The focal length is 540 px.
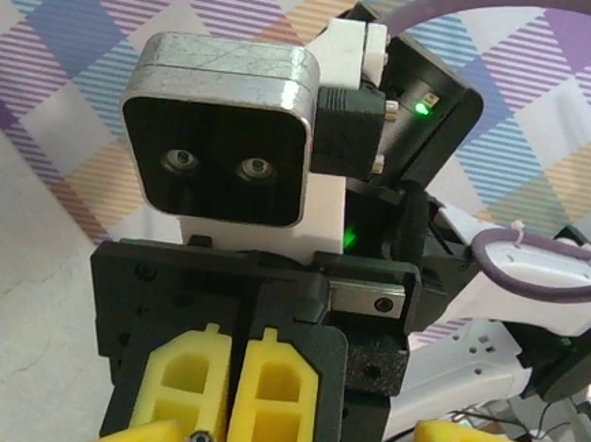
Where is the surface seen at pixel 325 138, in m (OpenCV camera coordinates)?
(0.007, -0.020, 0.130)

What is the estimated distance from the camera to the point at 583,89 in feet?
2.264

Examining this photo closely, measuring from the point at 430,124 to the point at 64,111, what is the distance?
59.4 centimetres

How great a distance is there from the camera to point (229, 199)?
0.136 meters

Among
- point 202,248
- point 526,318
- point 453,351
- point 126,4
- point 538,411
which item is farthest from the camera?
point 538,411

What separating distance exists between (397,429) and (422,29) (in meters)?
0.481

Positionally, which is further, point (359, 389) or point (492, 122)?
point (492, 122)

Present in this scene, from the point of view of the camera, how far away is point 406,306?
0.169 m

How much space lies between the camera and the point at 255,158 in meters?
0.123

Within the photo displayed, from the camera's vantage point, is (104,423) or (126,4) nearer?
(104,423)

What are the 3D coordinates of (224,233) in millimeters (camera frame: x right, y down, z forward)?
(-22, 4, 169)

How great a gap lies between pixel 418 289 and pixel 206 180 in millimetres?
77

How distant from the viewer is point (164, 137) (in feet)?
0.397

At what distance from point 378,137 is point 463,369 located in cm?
35.2

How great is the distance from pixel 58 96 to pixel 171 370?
0.642 meters

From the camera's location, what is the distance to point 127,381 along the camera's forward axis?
0.129 metres

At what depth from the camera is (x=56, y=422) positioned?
41.0 centimetres

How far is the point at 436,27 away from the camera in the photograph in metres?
0.670

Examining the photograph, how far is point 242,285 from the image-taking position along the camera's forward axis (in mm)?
154

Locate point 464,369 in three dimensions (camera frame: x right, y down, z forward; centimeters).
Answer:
(13.8, 12.1, 43.0)

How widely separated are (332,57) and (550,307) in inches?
12.17

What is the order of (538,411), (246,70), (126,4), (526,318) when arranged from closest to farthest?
(246,70) < (526,318) < (126,4) < (538,411)

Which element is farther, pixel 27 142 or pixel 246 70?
pixel 27 142
